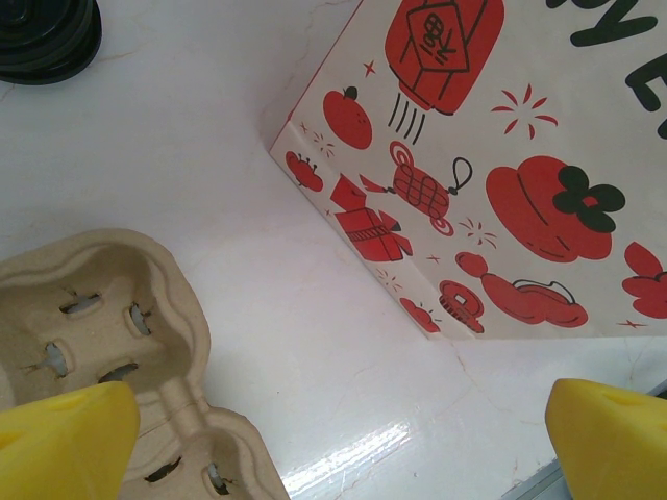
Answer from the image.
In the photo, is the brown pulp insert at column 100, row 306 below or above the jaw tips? Above.
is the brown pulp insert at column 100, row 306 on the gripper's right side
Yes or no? No.
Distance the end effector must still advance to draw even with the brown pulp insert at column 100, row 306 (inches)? 5.2 in.
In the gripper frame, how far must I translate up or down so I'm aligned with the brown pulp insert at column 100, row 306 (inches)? Down: 2.5 in.
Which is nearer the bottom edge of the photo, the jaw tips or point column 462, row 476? Point column 462, row 476.
